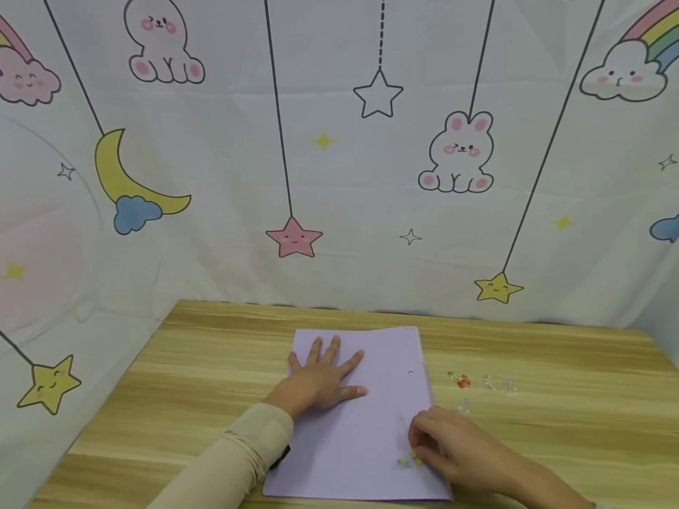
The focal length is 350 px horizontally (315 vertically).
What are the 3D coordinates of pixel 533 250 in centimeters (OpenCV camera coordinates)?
(34.2, -0.8, 61.3)

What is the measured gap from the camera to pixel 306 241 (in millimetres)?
651

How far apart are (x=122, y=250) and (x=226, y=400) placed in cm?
33.8

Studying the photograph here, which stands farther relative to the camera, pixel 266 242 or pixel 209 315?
pixel 209 315

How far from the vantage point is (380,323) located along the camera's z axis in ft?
2.37

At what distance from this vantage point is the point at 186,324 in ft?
2.35

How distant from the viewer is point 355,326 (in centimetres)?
71.7

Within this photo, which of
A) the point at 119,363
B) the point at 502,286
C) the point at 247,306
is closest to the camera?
the point at 119,363

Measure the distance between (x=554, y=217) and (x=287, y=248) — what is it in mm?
464

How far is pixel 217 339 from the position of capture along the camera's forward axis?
689 mm

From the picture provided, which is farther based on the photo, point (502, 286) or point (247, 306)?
point (247, 306)

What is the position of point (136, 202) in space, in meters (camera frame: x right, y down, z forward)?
(-0.367, -0.104, 0.623)

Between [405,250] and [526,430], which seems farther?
[405,250]

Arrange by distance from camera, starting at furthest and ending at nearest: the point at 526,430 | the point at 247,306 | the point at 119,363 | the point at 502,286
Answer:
1. the point at 247,306
2. the point at 502,286
3. the point at 119,363
4. the point at 526,430

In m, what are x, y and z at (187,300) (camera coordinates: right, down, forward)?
(-0.342, 0.116, 0.777)

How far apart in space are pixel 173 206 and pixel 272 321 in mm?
317

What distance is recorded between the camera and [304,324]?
0.72m

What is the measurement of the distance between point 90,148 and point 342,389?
57.2cm

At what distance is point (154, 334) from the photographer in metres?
0.69

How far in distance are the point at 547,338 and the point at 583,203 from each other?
12.13 inches

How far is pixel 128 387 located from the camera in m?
0.59

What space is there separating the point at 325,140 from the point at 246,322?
1.451ft

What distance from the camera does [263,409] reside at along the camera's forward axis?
1.430 feet
